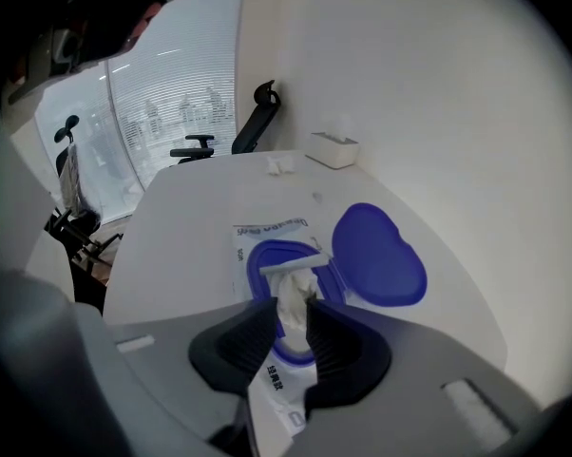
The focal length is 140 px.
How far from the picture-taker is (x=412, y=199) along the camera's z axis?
1.014 ft

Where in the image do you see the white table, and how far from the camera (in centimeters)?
(191,213), 24.7 centimeters

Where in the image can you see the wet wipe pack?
(268, 238)

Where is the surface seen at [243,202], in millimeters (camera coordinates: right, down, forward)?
(-83, -50, 275)

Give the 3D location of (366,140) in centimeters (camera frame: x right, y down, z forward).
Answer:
(25.5, -28.6, 38.1)

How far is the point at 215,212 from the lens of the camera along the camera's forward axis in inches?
9.95

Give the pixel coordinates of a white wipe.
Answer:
[295, 292]

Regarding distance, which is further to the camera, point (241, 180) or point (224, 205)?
point (241, 180)

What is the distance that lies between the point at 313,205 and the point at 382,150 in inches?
11.91

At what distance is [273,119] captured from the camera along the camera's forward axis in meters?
0.92

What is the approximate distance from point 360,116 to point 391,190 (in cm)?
25.9

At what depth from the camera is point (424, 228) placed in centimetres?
27.0

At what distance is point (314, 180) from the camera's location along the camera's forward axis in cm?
35.8

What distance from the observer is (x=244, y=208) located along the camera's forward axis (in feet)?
0.87

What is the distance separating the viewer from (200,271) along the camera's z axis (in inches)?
6.95

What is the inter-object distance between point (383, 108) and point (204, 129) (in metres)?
2.65

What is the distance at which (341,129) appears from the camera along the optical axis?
372 mm

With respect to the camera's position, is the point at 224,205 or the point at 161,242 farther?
the point at 224,205

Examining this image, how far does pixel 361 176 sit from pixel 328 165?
11.1cm

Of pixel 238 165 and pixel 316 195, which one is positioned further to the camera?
pixel 238 165
